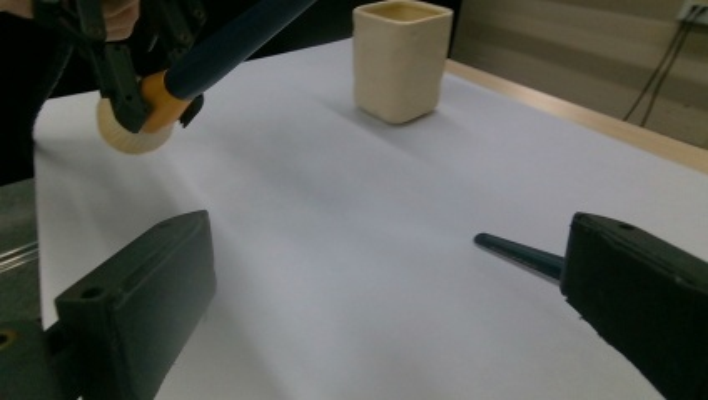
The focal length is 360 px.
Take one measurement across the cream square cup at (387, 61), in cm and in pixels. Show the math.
Physical size ≈ 9.5 cm
Edges: (354, 61), (445, 61)
Apparent size = 445 - 354 = 91 px
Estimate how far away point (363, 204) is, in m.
0.298
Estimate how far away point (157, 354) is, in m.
0.066
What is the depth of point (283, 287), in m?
0.235
